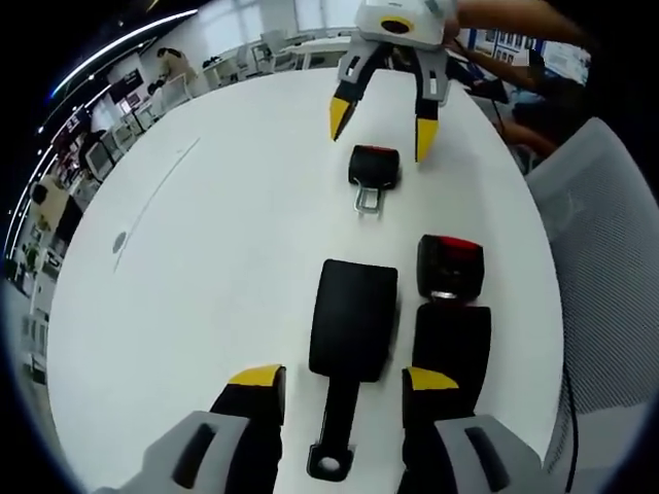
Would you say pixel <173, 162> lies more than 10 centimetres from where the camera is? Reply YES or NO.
YES
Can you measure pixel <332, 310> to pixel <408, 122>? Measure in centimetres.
30.4 centimetres
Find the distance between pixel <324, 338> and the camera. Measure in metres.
0.129 metres
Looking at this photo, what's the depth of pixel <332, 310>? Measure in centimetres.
13.4 centimetres
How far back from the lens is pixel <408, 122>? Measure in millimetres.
274 millimetres
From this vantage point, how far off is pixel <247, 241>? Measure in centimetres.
19.3 centimetres
